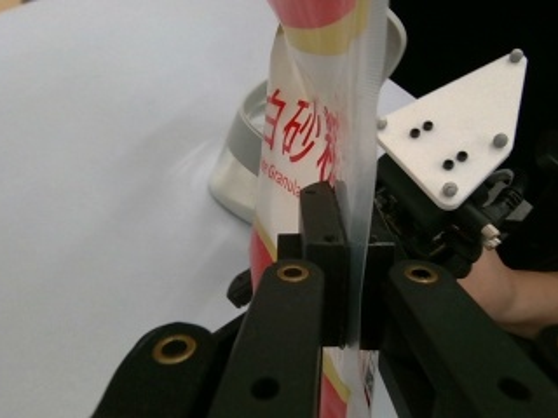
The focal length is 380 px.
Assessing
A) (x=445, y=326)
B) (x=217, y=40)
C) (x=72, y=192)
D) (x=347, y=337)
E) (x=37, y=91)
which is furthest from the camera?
(x=217, y=40)

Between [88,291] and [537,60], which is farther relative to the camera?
[537,60]

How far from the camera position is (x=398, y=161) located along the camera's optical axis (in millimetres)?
157

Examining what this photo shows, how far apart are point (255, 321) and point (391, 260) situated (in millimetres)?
35

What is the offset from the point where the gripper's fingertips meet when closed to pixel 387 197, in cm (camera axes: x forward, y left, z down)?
(7.8, -4.1, -0.8)

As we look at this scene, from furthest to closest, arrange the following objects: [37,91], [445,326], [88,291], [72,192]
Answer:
[37,91], [72,192], [88,291], [445,326]

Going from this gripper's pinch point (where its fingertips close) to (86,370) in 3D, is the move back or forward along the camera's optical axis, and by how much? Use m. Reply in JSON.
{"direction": "forward", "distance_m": 0.133}

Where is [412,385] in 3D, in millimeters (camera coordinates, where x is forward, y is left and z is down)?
(70, -25, 34)

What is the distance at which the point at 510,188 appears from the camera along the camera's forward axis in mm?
161

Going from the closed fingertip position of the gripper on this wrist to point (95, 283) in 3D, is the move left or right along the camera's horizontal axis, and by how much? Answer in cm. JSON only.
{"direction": "left", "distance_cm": 14.4}

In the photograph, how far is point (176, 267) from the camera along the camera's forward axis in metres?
0.298

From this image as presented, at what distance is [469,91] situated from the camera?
167 millimetres

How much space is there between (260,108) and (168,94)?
12.7 cm

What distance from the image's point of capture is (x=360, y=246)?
82 mm

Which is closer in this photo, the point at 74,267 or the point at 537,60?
the point at 74,267

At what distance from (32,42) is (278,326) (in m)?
0.405

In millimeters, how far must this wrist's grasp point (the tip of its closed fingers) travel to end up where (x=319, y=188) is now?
10

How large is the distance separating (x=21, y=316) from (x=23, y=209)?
0.254 ft

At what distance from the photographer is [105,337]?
0.257m

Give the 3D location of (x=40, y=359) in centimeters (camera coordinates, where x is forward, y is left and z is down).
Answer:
(23.8, 14.7, 9.3)

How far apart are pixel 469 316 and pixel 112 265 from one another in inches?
10.62

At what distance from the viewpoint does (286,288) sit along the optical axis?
0.071 meters

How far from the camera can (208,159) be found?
358mm

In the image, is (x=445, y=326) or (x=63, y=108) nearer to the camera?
(x=445, y=326)

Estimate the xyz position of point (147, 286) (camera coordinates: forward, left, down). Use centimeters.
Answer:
(28.3, 9.7, 5.7)

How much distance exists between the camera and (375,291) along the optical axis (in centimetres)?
8.1

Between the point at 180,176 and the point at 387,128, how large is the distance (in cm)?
22.0
